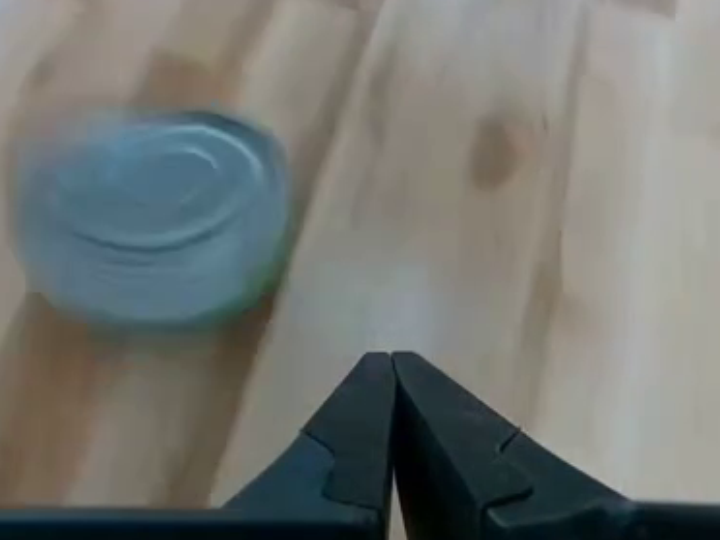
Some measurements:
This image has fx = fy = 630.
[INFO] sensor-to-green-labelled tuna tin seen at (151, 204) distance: 22.0 cm
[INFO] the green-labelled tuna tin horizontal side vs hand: left
